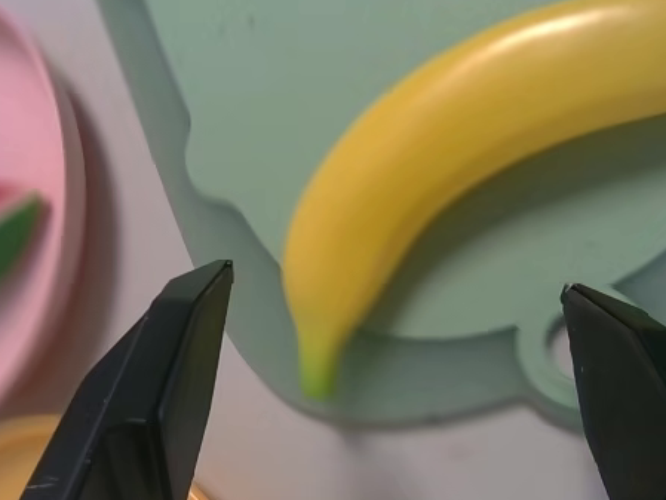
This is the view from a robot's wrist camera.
| the spot at (86,33) to the spot at (580,6) depth separation | 0.122 meters |
| depth to the spot at (255,423) | 0.222 meters |
| sensor-to-spot at (401,276) distance | 0.199 meters |
| which nearer the spot at (251,439) vs the spot at (91,45) | the spot at (251,439) |
| the spot at (640,297) depth estimate | 0.167 meters |
| distance the spot at (251,439) to the spot at (640,297) | 0.145 meters |
